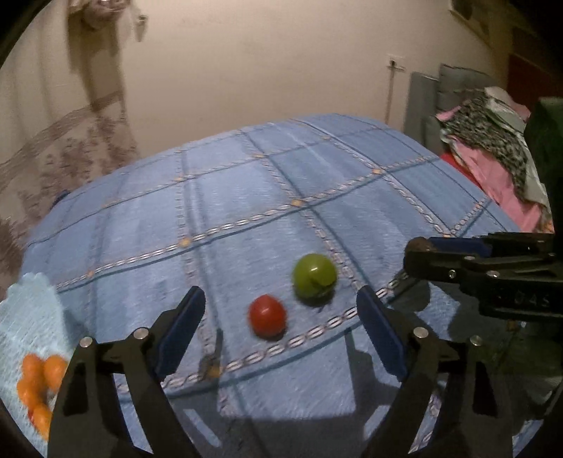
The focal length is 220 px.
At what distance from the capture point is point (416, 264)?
0.122 m

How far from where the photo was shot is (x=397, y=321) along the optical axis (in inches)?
2.98

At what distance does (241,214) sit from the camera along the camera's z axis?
232 millimetres

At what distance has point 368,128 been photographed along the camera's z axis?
0.382 meters

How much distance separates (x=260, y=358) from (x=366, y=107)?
1.405 metres

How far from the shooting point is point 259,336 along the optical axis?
14.4 cm

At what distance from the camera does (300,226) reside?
0.711 feet

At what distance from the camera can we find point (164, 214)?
0.237 m

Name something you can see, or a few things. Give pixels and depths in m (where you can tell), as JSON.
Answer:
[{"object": "red tomato", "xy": [266, 314], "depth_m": 0.133}, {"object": "grey panel", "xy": [422, 106], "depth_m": 1.037}, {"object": "pale blue lace basket", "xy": [32, 317]}, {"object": "green tomato", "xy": [314, 275], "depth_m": 0.146}]

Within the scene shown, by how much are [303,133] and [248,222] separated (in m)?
0.245

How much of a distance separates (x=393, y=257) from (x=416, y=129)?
4.933ft

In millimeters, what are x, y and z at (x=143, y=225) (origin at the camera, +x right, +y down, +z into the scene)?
(-163, -7, 224)

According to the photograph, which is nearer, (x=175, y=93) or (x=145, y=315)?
(x=145, y=315)

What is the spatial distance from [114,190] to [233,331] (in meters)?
0.320

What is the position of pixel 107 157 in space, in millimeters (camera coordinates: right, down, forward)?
(-771, -331, 699)

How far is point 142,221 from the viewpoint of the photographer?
0.229 m

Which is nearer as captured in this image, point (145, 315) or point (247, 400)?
point (247, 400)

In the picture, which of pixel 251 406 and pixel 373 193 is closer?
pixel 251 406
